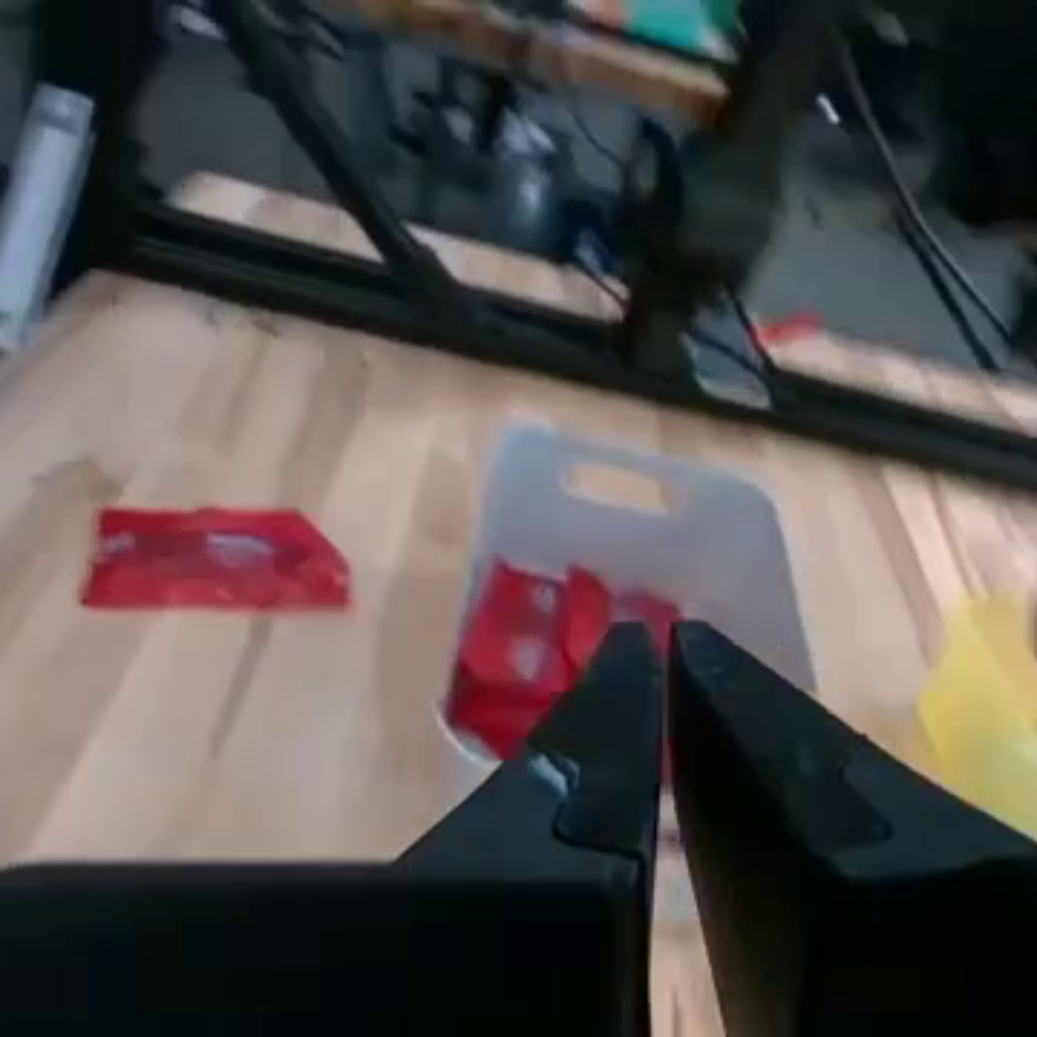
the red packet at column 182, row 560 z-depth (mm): 409
